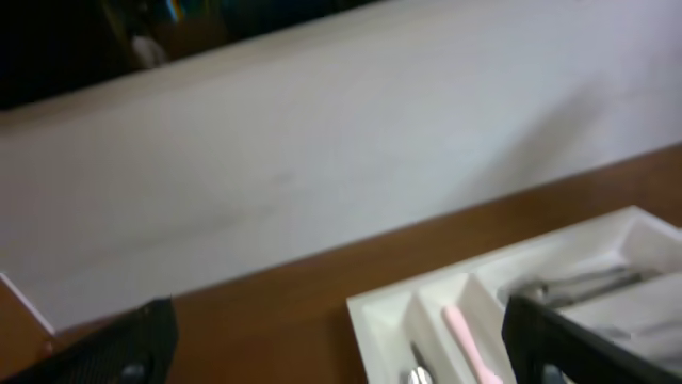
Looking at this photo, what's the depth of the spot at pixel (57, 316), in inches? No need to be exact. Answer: I'd say 26 inches.
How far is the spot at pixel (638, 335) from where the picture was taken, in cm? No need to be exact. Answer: Estimated at 38 centimeters.
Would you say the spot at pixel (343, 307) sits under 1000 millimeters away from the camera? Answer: yes
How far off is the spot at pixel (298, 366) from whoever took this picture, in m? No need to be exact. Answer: The camera is 0.46 meters from the spot at pixel (298, 366).
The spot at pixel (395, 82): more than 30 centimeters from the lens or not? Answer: yes
